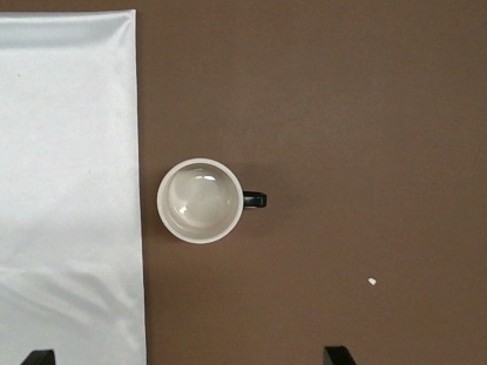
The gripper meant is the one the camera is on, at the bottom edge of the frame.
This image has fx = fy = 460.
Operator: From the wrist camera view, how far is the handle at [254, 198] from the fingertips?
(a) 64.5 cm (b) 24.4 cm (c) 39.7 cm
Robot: c
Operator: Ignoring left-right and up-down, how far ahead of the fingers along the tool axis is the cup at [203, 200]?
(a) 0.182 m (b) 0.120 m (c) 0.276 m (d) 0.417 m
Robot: d
